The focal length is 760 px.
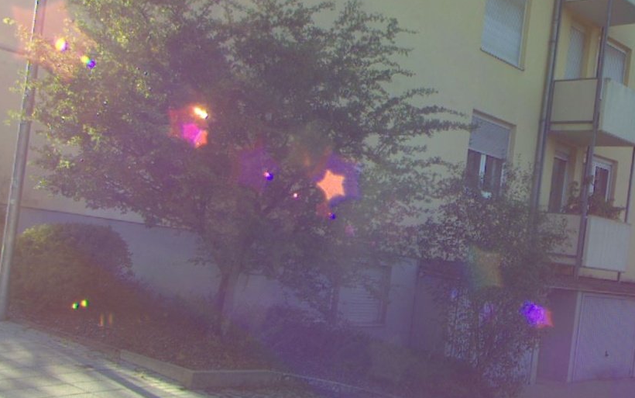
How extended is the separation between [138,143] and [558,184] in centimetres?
1543

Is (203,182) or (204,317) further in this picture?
(204,317)

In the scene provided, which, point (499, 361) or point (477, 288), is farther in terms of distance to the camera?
point (499, 361)

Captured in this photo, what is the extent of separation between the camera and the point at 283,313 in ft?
33.0

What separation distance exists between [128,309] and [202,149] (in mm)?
3063

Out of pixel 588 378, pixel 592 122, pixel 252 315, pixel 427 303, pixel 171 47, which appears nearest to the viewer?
pixel 171 47

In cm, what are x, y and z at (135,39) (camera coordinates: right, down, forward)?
(-175, -147, 783)

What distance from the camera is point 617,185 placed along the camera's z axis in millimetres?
18841

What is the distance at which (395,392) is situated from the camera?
9.52 m

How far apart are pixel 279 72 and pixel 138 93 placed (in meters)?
1.49

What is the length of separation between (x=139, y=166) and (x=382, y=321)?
6879 mm

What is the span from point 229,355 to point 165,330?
3.32 ft

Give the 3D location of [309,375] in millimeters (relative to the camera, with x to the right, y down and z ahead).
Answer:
(-78, 1857, 8277)

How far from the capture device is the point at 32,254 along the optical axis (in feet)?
30.2

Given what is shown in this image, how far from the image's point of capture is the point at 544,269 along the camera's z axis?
11.4m

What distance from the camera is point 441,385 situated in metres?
10.6

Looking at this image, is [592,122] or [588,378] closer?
[592,122]

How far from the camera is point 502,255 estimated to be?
36.3 ft

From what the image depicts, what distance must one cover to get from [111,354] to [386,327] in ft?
22.0

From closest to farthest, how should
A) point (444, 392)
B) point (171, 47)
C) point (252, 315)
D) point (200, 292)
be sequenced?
point (171, 47) < point (252, 315) < point (444, 392) < point (200, 292)

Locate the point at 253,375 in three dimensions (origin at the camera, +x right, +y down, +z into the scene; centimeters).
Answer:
(-60, 161, 723)

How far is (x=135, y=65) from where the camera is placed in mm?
7146

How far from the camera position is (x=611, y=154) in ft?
61.0
